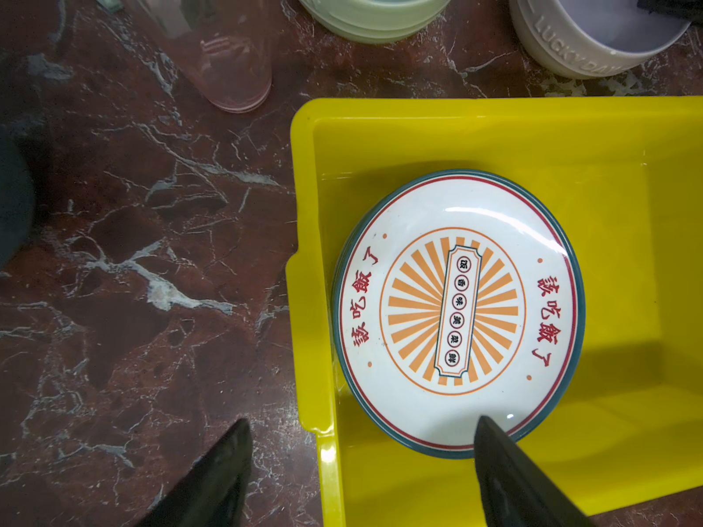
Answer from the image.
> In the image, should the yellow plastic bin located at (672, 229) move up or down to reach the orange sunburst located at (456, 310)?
down
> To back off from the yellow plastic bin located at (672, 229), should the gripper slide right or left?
left
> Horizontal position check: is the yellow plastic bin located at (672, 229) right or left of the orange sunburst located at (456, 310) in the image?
right
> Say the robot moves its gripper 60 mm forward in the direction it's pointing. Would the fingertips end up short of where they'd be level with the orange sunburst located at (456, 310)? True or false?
true
